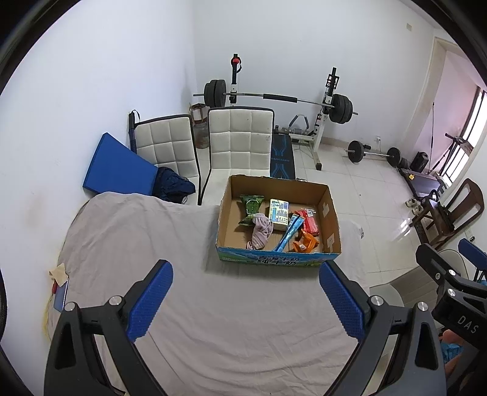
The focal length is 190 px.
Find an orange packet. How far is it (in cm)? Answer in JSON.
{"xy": [304, 243], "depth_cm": 54.9}
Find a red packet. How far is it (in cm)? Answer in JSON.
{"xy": [310, 224], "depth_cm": 59.4}
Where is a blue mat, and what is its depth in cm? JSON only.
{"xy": [118, 170], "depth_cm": 81.6}
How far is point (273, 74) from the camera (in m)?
1.674
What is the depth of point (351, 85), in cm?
160.0
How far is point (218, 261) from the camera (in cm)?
55.4
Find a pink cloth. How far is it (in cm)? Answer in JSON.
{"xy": [261, 231], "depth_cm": 55.2}
